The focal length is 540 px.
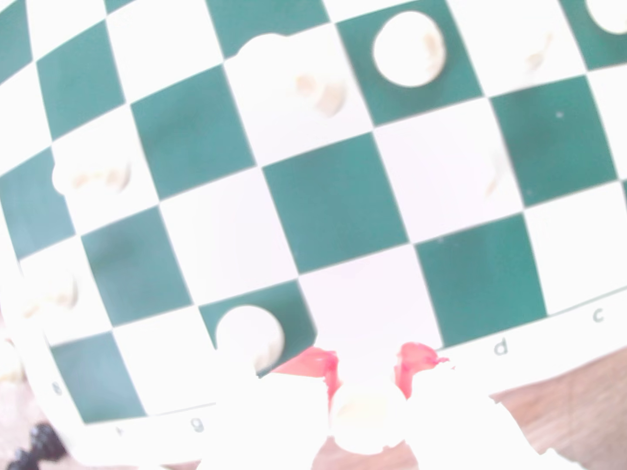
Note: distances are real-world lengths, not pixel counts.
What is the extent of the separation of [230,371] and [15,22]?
0.163 metres

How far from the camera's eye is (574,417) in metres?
0.168

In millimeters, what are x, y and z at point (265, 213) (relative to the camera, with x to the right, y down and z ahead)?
(-15, -7, 168)

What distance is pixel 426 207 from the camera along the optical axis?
0.531 ft

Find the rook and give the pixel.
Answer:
[366, 417]

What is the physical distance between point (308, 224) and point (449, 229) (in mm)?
44

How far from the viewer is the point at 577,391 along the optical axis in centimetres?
16.6

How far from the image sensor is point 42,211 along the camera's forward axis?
0.178m

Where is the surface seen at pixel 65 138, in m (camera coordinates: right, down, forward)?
(-0.090, -0.035, 0.172)

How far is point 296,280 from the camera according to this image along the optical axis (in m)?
0.170

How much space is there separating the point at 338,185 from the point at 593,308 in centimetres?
9.6

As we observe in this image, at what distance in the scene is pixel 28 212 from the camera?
17.9 cm

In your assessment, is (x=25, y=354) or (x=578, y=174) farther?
(x=25, y=354)

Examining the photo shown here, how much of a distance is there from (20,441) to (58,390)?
0.054 meters

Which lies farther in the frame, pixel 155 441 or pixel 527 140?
pixel 155 441

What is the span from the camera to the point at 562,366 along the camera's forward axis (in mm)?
165

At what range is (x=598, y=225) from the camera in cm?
15.5
